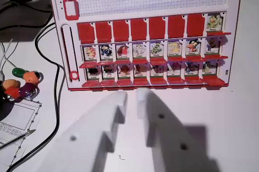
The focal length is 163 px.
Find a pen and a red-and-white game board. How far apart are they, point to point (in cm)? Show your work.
Pen: at (8, 143), depth: about 31.3 cm
Red-and-white game board: at (146, 31), depth: about 28.7 cm
Gap across the image: about 33.1 cm
Depth gap = 31.3 - 28.7 = 2.6 cm
Straight-line distance = sqrt(gap across the image^2 + depth gap^2) = sqrt(33.1^2 + 2.6^2) = 33.2 cm
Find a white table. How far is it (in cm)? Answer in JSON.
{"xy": [249, 125], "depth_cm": 28.0}
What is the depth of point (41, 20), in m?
0.453
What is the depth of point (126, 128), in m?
0.298
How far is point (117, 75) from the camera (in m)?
0.325
